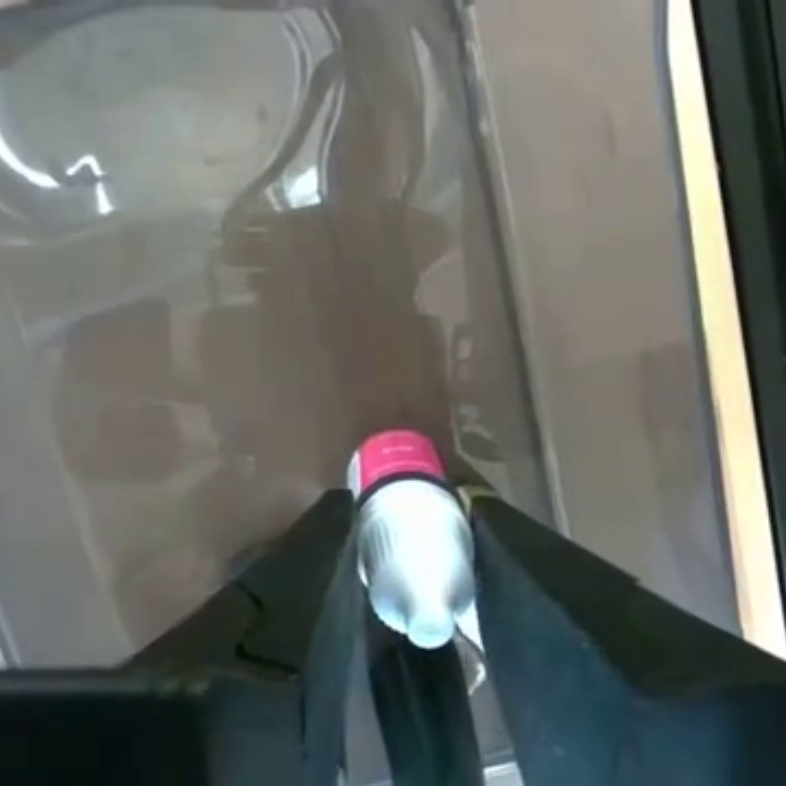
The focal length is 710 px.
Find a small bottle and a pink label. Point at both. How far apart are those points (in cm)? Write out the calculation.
Small bottle: pixel (413, 522), depth: about 9.8 cm
Pink label: pixel (398, 450), depth: about 11.5 cm
Offset in the image plane: about 0.9 cm
Depth offset = 11.5 - 9.8 = 1.7 cm
Total distance = sqrt(offset in the image plane^2 + depth offset^2) = sqrt(0.9^2 + 1.7^2) = 1.9 cm
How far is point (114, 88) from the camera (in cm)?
12.8
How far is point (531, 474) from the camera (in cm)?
14.9
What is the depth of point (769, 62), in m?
0.13
